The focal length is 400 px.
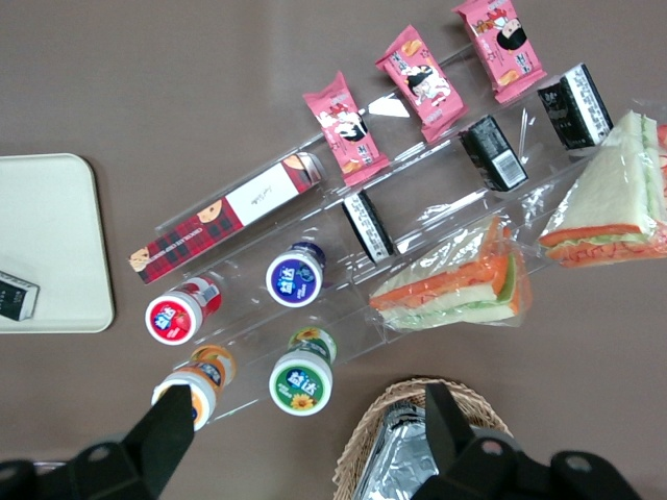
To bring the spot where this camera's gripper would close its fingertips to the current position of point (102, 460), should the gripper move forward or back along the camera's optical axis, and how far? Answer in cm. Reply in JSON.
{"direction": "back", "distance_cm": 6.2}

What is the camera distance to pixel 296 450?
0.625m

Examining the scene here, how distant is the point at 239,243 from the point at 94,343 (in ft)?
0.981

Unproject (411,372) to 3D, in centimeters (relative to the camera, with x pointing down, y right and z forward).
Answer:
(17.8, 10.7, 58.6)

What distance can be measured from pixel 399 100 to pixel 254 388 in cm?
45.7

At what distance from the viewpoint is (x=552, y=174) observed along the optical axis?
0.505m

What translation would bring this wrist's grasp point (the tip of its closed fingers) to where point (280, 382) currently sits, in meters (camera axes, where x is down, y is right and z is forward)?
(0.062, -0.040, 0.195)

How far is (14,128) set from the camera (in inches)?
22.38

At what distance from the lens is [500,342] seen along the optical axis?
1.858ft

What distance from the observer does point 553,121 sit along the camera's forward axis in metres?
0.415

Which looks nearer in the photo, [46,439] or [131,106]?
[131,106]

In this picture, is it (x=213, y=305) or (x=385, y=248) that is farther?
(x=213, y=305)

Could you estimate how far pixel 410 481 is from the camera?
56.5 centimetres

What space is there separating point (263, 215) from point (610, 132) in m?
0.350

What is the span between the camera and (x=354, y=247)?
1.782 feet

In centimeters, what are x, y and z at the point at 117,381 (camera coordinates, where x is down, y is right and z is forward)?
(20.7, -34.8, 62.8)

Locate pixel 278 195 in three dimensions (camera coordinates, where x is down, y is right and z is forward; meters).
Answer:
(-0.061, -0.065, 0.443)

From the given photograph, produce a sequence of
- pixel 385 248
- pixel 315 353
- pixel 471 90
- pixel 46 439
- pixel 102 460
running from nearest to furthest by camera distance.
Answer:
pixel 102 460 < pixel 315 353 < pixel 385 248 < pixel 471 90 < pixel 46 439

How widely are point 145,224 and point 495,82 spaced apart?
49.7 cm

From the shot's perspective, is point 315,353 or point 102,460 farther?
point 315,353

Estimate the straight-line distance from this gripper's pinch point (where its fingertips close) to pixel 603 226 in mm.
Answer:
267

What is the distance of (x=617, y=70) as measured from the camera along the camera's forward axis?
492 millimetres

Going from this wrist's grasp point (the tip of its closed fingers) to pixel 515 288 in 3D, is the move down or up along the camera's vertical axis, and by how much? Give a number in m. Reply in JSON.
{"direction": "up", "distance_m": 0.024}

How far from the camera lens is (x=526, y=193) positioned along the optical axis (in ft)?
1.693

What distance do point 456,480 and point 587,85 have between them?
0.407 meters

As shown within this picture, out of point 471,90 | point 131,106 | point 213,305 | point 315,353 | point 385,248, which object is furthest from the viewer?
point 131,106

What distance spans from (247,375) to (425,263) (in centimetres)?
35.6
